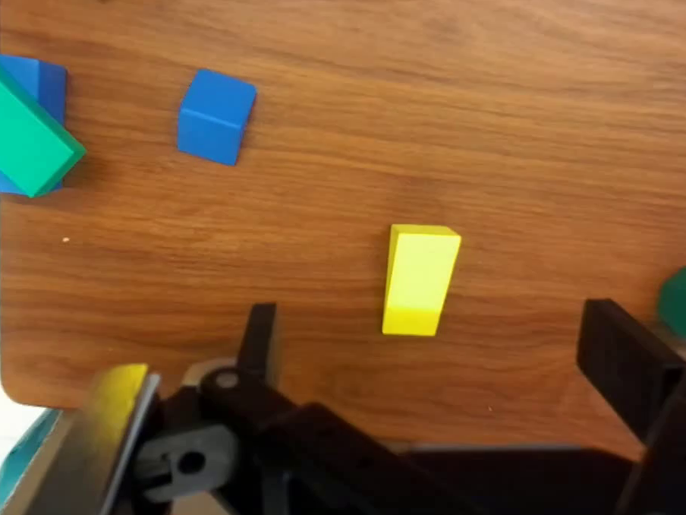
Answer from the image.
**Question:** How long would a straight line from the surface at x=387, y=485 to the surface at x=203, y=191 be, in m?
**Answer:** Around 0.23 m, point to point.

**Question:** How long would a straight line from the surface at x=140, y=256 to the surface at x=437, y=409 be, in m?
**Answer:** Around 0.18 m, point to point.

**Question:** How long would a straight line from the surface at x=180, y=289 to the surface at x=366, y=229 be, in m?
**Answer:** Around 0.10 m, point to point.

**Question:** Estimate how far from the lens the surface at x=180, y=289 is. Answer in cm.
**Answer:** It's 30 cm away.

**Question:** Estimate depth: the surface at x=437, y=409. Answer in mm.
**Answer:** About 317 mm.

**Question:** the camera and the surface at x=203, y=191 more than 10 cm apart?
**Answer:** yep

